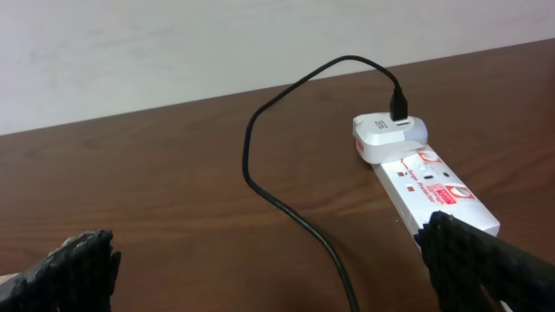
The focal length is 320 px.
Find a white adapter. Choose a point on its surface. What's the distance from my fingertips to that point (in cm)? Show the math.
Where the fingertips would meet: pixel (255, 251), depth ≈ 9.5 cm
White adapter: pixel (389, 139), depth ≈ 32.5 cm
Forward = object depth − fingertip depth = 32.5 − 9.5 = 23.0 cm
Right of the fingertips ≈ 13.8 cm
Down from the fingertips ≈ -3.2 cm
Distance = √(forward² + right² + down²) = √(23.0² + 13.8² + (-3.2)²) = 27.0 cm
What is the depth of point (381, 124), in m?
0.338
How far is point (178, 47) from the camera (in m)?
0.576
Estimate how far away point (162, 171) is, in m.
0.440
